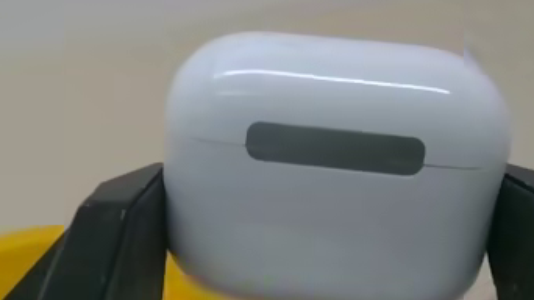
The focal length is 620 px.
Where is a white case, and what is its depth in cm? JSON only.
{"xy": [334, 166], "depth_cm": 8.6}
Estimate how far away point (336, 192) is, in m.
0.087
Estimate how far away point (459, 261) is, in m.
0.090
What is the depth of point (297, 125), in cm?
8.5
